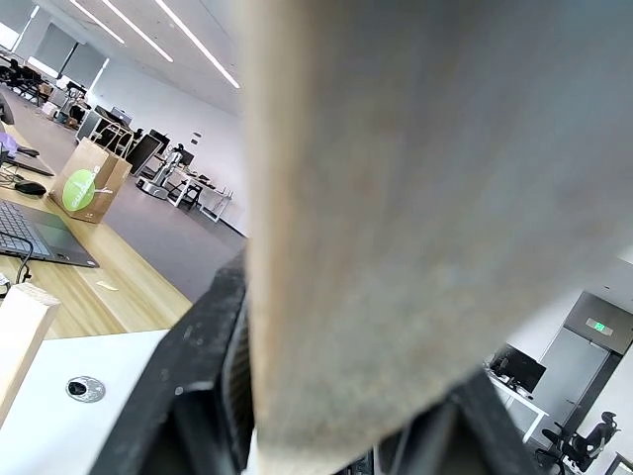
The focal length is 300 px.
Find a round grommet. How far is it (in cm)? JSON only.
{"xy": [86, 388], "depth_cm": 48.1}
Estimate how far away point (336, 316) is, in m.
0.05
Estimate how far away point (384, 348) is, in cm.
5.0
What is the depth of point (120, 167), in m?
1.13
